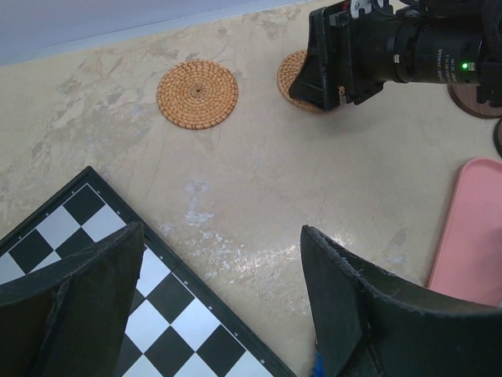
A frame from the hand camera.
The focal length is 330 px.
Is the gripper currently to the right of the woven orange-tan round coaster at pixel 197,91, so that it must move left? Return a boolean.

true

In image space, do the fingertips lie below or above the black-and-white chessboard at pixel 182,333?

In the image, the fingertips are above the black-and-white chessboard at pixel 182,333.

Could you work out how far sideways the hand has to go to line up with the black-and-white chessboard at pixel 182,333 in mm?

Best guess: 47 mm left.

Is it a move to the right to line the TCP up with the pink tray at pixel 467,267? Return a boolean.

true

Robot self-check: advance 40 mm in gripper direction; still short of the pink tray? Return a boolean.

true

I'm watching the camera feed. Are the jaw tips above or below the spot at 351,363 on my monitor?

The jaw tips appear above the spot at 351,363 in the picture.

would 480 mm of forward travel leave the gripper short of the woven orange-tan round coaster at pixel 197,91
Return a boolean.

false

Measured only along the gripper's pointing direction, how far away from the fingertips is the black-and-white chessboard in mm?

The black-and-white chessboard is 19 mm ahead.

